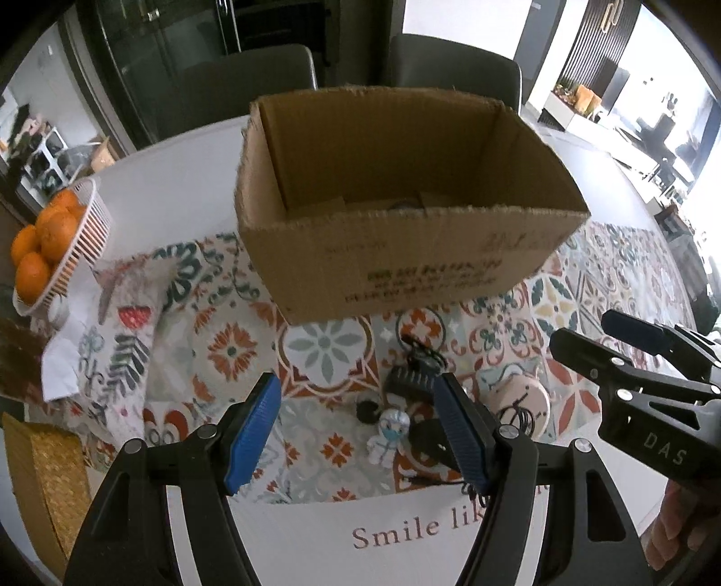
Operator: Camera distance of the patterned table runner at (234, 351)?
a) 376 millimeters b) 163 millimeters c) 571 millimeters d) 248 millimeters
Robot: d
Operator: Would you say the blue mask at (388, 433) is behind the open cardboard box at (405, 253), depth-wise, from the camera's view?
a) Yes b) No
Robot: a
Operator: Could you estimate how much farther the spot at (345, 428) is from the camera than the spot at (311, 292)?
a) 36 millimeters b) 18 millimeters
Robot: a
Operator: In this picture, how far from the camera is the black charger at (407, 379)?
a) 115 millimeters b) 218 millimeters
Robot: b
